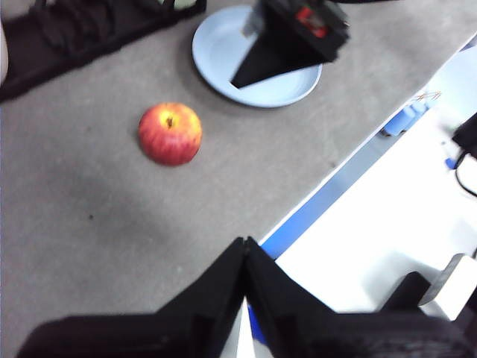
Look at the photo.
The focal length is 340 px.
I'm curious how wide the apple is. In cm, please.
about 7.8 cm
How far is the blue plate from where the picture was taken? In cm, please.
about 52.2 cm
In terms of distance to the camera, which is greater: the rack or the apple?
the rack
